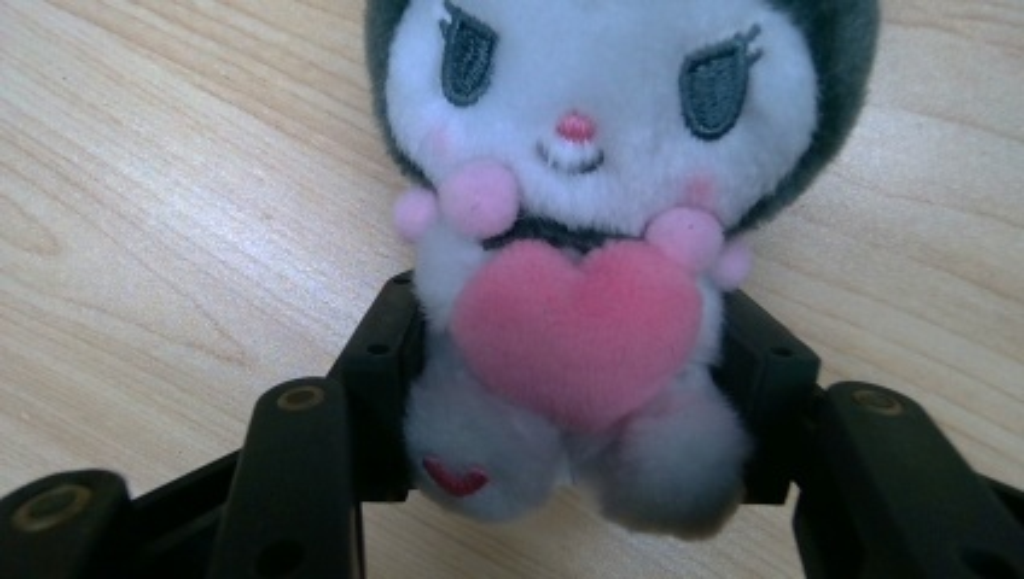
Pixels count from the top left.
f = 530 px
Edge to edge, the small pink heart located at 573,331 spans 30 mm.
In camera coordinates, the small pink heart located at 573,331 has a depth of 69 mm.
